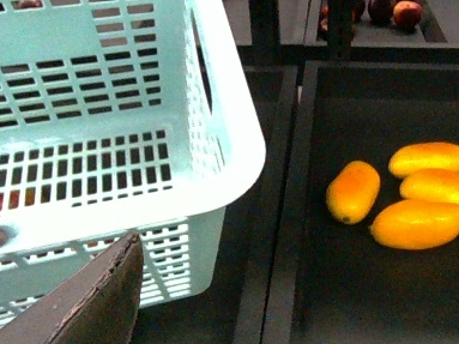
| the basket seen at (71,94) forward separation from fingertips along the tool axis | 34 centimeters. |
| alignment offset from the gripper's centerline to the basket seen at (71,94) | 23 centimeters left and 11 centimeters down. |
